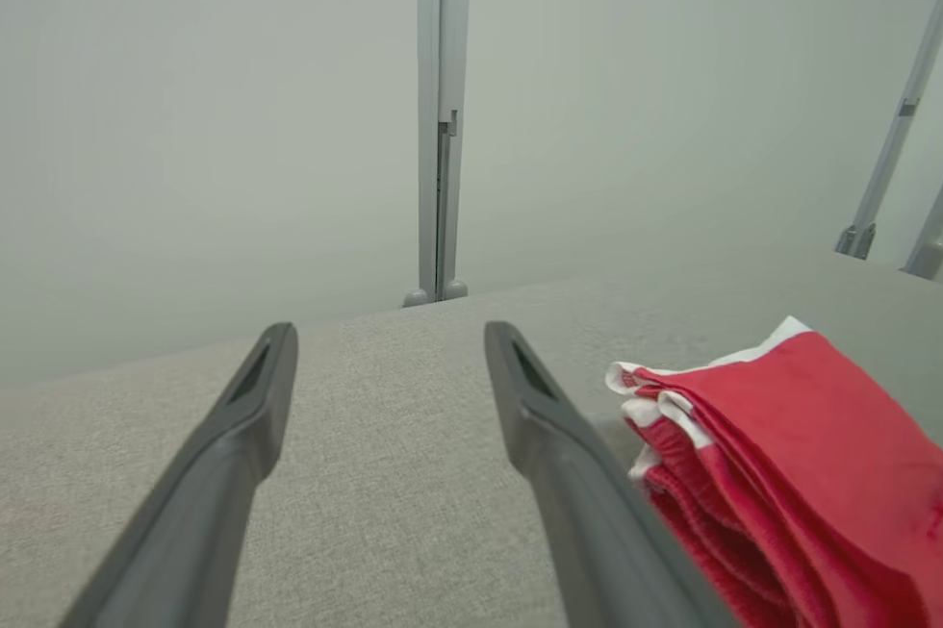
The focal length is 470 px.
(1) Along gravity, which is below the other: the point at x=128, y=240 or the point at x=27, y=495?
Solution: the point at x=27, y=495
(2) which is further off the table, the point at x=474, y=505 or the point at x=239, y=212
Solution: the point at x=239, y=212
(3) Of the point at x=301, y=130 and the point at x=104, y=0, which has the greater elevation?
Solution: the point at x=104, y=0
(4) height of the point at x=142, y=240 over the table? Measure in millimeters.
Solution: 30 mm
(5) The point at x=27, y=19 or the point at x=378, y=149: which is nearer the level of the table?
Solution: the point at x=378, y=149
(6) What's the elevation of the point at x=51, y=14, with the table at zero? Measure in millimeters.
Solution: 280 mm
